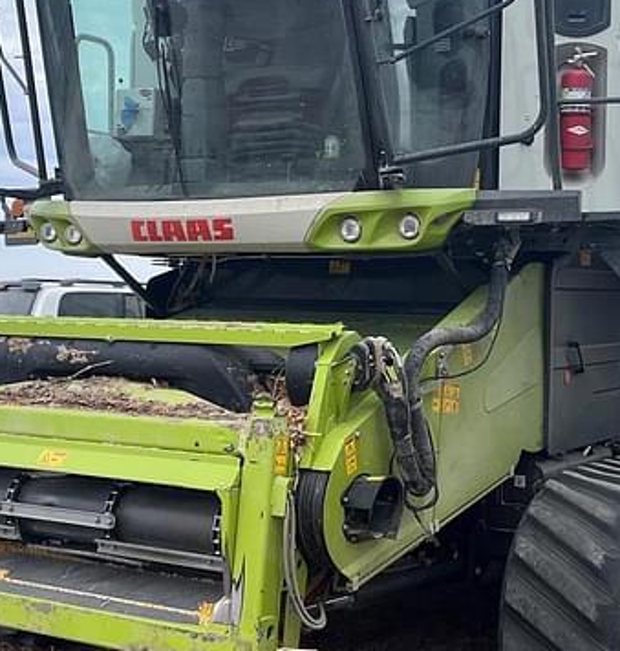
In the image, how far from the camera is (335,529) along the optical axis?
152 inches

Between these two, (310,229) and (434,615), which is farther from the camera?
(434,615)

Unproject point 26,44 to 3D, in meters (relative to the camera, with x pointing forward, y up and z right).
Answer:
(5.30, 1.12, -1.12)

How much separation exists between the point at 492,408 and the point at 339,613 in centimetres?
181

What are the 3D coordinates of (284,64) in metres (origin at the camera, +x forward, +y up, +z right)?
(4.67, 0.92, -0.09)

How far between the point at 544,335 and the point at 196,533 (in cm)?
172

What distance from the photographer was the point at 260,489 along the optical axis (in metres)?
3.81

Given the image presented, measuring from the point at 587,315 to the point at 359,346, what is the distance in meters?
1.62

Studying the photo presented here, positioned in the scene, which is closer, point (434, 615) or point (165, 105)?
point (165, 105)

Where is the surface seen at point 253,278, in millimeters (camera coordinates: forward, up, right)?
(5837, 206, -247)

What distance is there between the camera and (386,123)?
4.45m

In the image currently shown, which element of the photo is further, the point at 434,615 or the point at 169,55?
the point at 434,615

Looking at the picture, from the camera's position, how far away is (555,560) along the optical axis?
166 inches

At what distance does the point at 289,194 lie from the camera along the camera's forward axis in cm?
463

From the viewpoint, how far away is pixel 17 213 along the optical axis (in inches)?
223

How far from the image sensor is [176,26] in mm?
4871

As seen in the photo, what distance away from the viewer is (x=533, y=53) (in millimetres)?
5057

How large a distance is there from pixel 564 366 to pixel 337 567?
62.4 inches

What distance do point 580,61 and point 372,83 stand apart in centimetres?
108

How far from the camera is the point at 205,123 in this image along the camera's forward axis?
4.85 m

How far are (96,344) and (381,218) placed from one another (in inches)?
42.0
